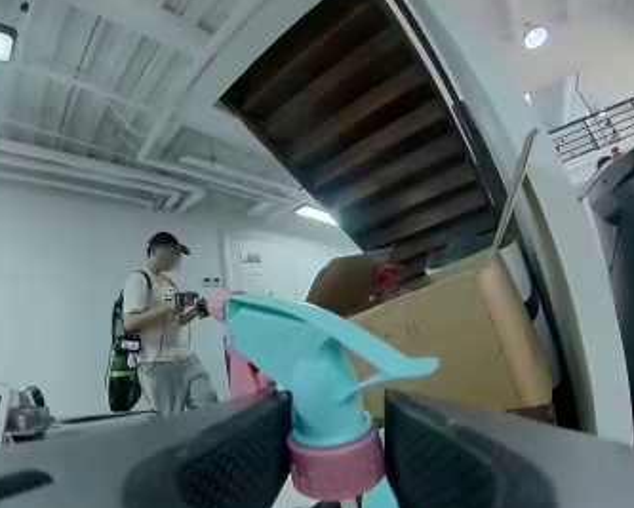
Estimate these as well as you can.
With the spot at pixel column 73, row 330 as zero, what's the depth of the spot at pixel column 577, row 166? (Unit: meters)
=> about 2.6m
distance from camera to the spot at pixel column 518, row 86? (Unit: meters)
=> about 0.6m
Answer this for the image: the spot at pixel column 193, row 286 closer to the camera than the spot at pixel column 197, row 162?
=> no
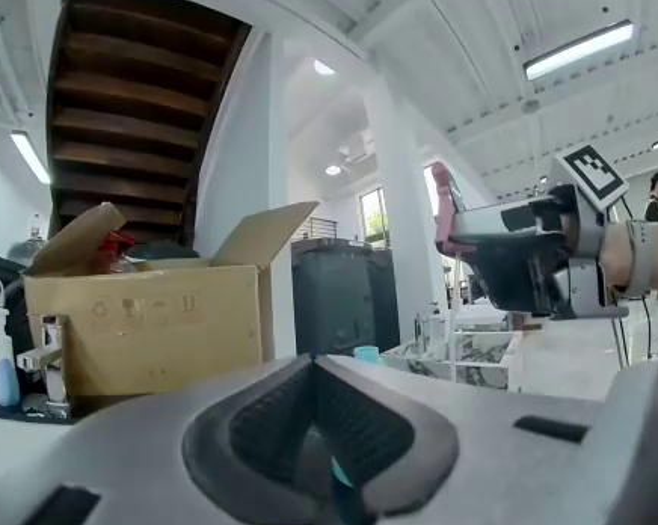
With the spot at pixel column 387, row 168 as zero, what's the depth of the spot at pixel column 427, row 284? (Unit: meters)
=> about -0.2m
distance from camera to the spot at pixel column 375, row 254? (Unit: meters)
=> about 1.6m
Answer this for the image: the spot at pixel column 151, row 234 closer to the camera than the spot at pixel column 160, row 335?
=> no
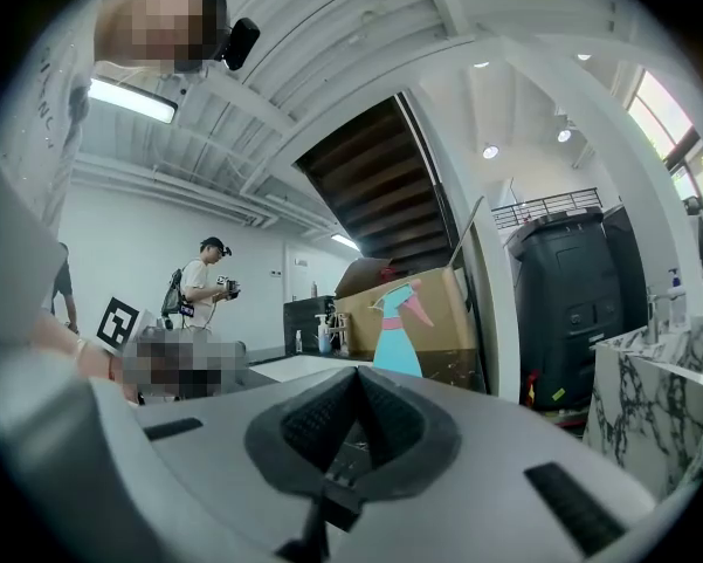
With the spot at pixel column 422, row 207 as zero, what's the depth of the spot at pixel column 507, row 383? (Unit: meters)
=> about -1.4m
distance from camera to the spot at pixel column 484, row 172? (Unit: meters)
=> about 4.3m
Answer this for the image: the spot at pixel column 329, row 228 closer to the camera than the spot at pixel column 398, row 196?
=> no
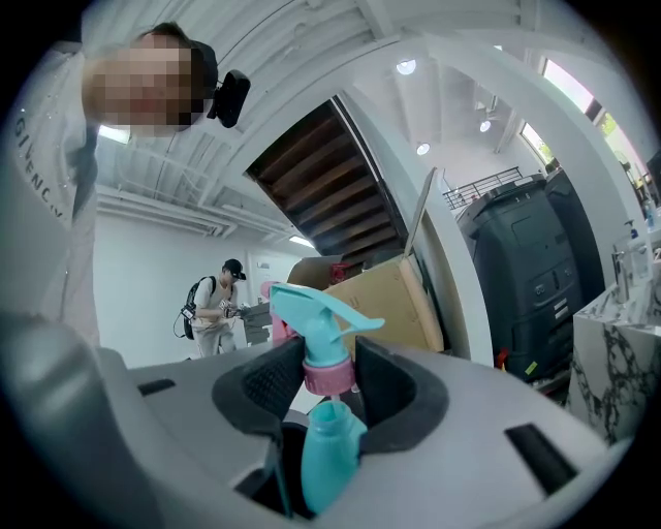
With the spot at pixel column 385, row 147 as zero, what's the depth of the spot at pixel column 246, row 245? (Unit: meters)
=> about 2.0m
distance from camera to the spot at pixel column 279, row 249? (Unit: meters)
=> about 3.5m
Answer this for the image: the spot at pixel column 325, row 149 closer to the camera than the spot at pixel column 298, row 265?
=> no
